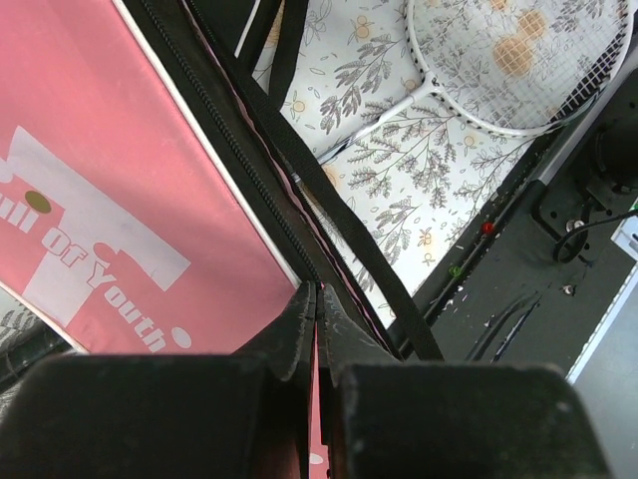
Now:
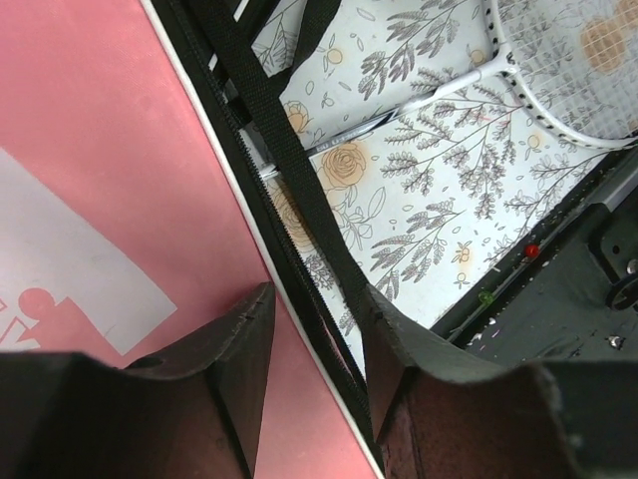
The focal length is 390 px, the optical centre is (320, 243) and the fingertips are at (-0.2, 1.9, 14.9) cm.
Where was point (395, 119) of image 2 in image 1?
[352, 144]
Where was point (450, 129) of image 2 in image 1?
[398, 143]
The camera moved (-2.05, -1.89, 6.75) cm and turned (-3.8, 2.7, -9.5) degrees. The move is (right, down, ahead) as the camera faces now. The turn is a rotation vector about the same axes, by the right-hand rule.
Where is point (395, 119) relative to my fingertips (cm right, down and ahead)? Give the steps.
Same point in image 1: (352, 144)
Lens distortion: small
Corrected for the turn = (352, 144) rotated by (3.8, -2.7, 9.5) degrees = (352, 122)
Shift in x = 352 - 395 = -43 px
Pixels from centre = 352 - 320 = 32 px
Depth = (focal length * move right - pixels from centre * move ahead) / shift = (390 * (-2.05) - 32 * 6.75) / (-43) = (-799.5 - 216) / (-43) = -1015.5 / (-43) = 23.6 cm
Right of the camera = (x - centre x) * depth / focal length = (395 - 320) * 23.6 / 390 = 4.5 cm
Down from the camera = (y - centre y) * depth / focal length = (119 - 243) * 23.6 / 390 = -7.5 cm
Offset = (right, down, depth) - fingertips = (4.5, -7.5, 23.6) - (-0.2, 1.9, 14.9) = (4.7, -9.4, 8.7) cm
Between the fingers? no
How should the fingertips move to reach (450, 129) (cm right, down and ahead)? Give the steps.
Same point in image 1: (398, 143)
Lens distortion: small
Corrected for the turn = (398, 143) rotated by (3.8, -2.7, 9.5) degrees = (398, 129)
Shift in x = 398 - 450 = -52 px
Pixels from centre = 398 - 320 = 78 px
Depth = (focal length * move right - pixels from centre * move ahead) / shift = (390 * (-2.05) - 78 * 6.75) / (-52) = (-799.5 - 526.5) / (-52) = -1326 / (-52) = 25.5 cm
Right of the camera = (x - centre x) * depth / focal length = (450 - 320) * 25.5 / 390 = 8.5 cm
Down from the camera = (y - centre y) * depth / focal length = (129 - 243) * 25.5 / 390 = -7.5 cm
Offset = (right, down, depth) - fingertips = (8.5, -7.5, 25.5) - (-0.2, 1.9, 14.9) = (8.7, -9.4, 10.6) cm
Between the fingers? no
